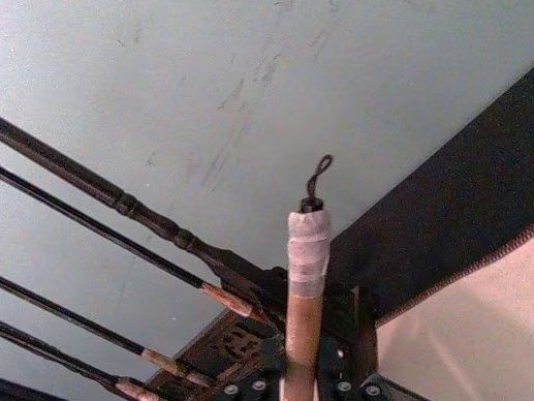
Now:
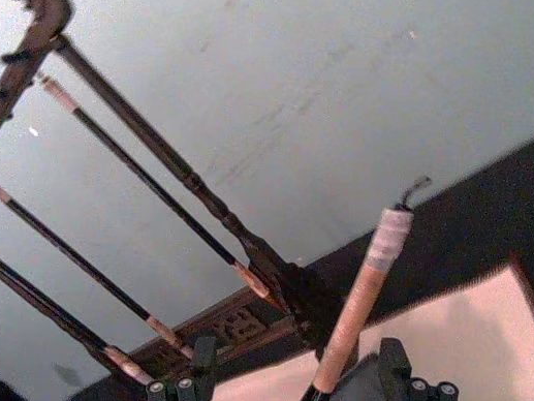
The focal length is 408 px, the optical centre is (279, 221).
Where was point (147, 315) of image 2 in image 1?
[141, 349]
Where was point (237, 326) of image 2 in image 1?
[236, 345]
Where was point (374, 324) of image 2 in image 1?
[388, 318]
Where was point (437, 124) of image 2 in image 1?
[429, 55]
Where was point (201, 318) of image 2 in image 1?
[198, 342]
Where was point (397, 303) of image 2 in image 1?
[415, 287]
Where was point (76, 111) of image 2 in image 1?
out of view
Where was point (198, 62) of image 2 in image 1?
[137, 54]
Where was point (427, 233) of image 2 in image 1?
[442, 191]
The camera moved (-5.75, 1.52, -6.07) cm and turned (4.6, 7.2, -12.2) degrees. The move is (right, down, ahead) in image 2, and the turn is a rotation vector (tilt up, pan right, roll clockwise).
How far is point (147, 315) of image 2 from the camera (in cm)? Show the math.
Match in image 1: (141, 349)
Lens distortion: small
Without the rotation = (141, 349) rotated by (-4.6, -7.2, 12.2) degrees = (46, 353)
Disparity in x = 46 - 147 = -101 px
Pixels from centre = 46 - 279 = -233 px
Depth = (focal length * move right - pixels from centre * move ahead) / disparity = (408 * (-5.75) - (-233) * (-6.07)) / (-101) = (-2346 - 1414.31) / (-101) = -3760.31 / (-101) = 37.2 cm
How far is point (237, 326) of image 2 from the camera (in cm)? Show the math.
Match in image 1: (236, 345)
Lens distortion: small
Without the rotation = (236, 345) rotated by (-4.6, -7.2, 12.2) degrees = (151, 367)
Disparity in x = 151 - 237 = -86 px
Pixels from centre = 151 - 279 = -128 px
Depth = (focal length * move right - pixels from centre * move ahead) / disparity = (408 * (-5.75) - (-128) * (-6.07)) / (-86) = (-2346 - 776.96) / (-86) = -3122.96 / (-86) = 36.3 cm
